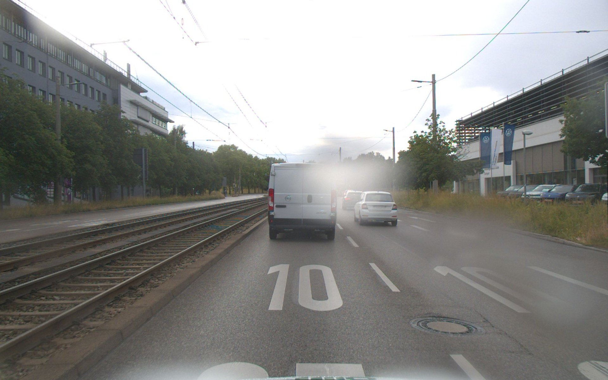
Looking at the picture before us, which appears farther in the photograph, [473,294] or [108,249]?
[108,249]

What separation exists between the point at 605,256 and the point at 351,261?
262 inches

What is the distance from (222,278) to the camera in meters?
8.59

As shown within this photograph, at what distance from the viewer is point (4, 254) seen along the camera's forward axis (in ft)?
41.0

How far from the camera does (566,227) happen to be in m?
17.2

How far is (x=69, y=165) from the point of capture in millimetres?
42612

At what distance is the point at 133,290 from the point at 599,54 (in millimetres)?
14733

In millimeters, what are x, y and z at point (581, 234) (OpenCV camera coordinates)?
(8589, 1421, 16128)

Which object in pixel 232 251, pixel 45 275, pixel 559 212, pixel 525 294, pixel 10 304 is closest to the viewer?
pixel 10 304

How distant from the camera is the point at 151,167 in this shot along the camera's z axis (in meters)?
72.0

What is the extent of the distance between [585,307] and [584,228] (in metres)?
10.7

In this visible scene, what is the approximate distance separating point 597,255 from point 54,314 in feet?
39.5

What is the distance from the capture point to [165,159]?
72717mm

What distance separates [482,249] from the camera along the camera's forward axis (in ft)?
44.9

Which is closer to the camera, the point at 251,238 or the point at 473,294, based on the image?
the point at 473,294

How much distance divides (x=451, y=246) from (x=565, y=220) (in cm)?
588

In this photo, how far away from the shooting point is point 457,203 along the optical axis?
2932 cm

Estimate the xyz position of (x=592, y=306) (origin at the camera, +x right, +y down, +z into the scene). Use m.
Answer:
(3.88, 1.55, 6.99)

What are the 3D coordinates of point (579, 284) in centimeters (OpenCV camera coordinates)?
(458, 157, 867)

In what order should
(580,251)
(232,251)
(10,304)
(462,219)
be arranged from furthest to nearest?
1. (462,219)
2. (580,251)
3. (232,251)
4. (10,304)

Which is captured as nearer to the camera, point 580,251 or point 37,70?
point 580,251

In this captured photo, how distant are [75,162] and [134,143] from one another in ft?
65.8

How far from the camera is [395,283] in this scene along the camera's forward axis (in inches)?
332
